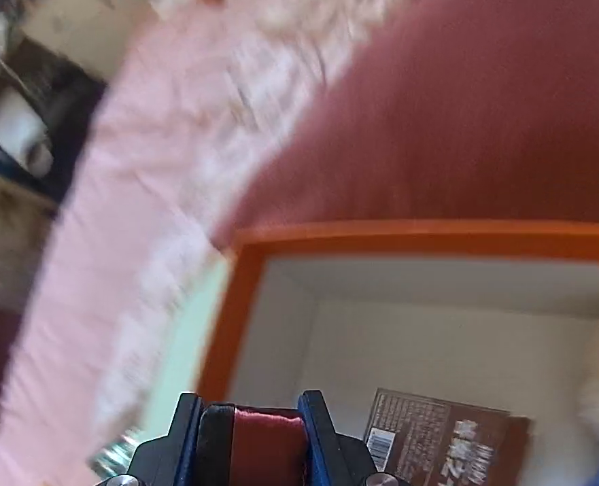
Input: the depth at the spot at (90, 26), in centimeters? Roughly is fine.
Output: 105 centimeters
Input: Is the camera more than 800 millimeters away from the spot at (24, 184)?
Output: yep
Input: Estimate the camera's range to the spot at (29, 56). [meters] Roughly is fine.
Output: 1.26 meters
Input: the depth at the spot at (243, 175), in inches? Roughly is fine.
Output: 20 inches
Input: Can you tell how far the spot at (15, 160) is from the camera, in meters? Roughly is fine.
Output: 1.29 meters
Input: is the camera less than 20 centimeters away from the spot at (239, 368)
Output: yep
